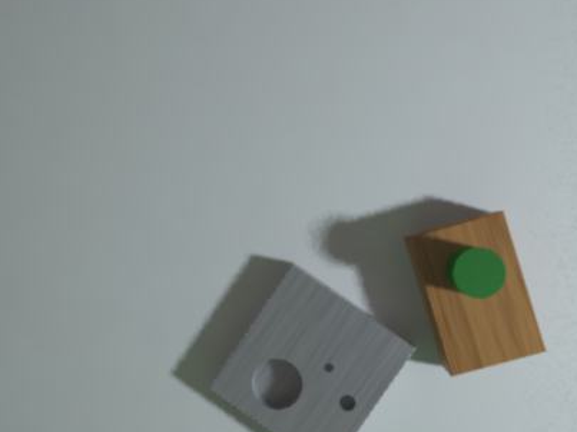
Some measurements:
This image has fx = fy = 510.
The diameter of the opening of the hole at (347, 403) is 0.008 meters.
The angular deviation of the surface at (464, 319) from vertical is 90°.
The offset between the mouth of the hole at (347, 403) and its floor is 0.006 meters.
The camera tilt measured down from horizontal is 86°.
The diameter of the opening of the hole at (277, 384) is 0.024 meters.
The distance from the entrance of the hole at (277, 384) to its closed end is 0.009 meters.
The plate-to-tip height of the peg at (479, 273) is 0.015 meters.
